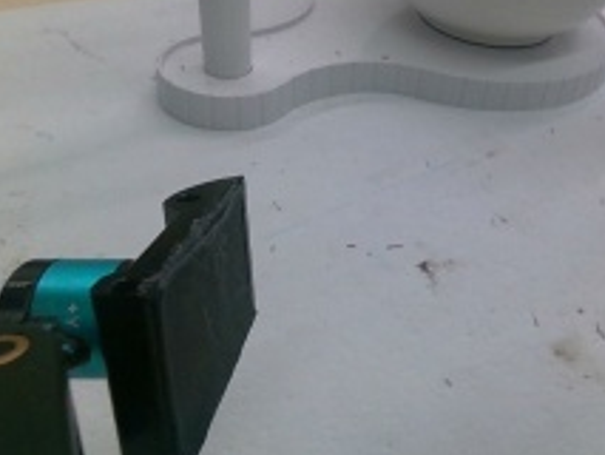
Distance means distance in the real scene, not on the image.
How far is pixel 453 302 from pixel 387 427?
50 millimetres

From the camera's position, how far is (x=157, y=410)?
7.8 cm

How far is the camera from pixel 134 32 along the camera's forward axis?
0.319 meters

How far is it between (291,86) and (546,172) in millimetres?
115

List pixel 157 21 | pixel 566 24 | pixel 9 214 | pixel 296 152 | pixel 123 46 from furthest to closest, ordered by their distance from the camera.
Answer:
pixel 157 21, pixel 123 46, pixel 566 24, pixel 296 152, pixel 9 214

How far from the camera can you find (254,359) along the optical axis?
17.8 centimetres

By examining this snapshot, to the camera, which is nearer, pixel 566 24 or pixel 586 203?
pixel 586 203

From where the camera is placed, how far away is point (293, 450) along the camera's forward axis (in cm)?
15.8

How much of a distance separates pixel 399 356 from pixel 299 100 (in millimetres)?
137

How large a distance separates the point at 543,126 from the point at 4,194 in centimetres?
22.0

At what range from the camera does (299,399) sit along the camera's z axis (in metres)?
0.168

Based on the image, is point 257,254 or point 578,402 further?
point 257,254

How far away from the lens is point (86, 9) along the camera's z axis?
0.335 meters

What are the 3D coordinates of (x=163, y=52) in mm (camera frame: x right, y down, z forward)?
(-59, -76, 277)

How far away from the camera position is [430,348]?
180 mm

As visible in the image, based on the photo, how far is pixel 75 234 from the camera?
213mm

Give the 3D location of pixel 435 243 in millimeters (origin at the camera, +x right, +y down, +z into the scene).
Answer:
(47, 6, 214)

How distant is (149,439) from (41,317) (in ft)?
0.069

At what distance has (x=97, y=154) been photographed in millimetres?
245

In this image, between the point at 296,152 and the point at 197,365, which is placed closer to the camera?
the point at 197,365

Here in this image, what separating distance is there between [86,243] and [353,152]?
105 mm

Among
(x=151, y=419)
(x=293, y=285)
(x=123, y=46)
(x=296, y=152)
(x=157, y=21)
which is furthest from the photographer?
(x=157, y=21)

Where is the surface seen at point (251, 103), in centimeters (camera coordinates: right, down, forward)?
(-2.0, -5.1, 25.7)
